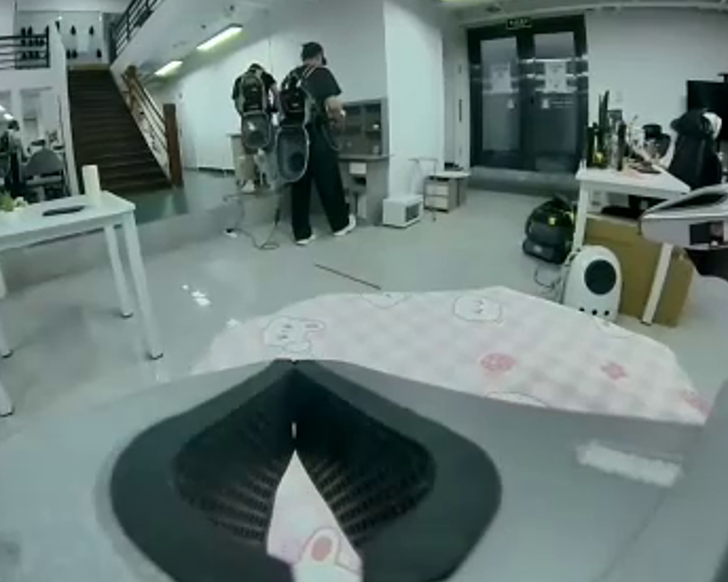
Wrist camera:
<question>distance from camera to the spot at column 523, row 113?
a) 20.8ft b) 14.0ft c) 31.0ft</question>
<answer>b</answer>
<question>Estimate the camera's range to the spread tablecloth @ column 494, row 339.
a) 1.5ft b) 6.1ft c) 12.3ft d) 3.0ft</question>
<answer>a</answer>
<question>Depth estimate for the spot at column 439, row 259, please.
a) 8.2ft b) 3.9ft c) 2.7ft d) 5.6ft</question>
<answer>a</answer>
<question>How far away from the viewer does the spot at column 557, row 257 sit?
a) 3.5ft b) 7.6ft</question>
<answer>b</answer>
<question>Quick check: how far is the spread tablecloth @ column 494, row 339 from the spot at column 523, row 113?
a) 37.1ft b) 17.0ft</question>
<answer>b</answer>
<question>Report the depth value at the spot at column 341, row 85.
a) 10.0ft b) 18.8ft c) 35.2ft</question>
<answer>a</answer>
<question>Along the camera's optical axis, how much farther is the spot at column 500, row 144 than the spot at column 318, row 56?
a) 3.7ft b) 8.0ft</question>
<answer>b</answer>
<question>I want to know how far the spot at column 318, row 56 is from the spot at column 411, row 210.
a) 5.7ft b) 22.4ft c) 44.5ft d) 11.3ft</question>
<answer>a</answer>
